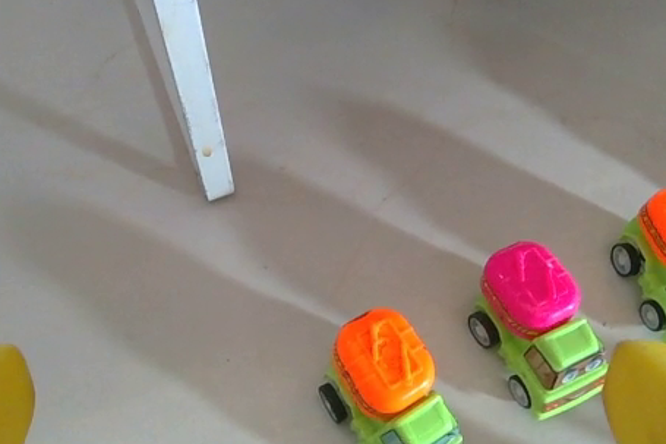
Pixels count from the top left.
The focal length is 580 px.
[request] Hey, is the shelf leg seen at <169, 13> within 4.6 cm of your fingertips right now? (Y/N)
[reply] N
